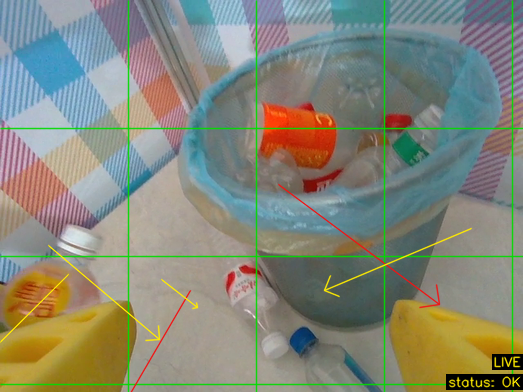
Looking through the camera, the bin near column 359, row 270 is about 11.8 in away.
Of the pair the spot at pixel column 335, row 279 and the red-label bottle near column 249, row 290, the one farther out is the red-label bottle near column 249, row 290.
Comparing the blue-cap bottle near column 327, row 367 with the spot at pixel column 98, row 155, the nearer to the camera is the blue-cap bottle near column 327, row 367.
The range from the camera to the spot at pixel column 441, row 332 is 2.7 in.
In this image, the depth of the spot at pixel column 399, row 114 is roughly 14.5 in.
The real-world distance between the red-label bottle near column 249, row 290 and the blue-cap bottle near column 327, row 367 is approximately 5.1 in.
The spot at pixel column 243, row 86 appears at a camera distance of 14.9 in.
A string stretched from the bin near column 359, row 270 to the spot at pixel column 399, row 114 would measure 7.5 in.
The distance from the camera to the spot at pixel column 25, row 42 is 22.1 in.
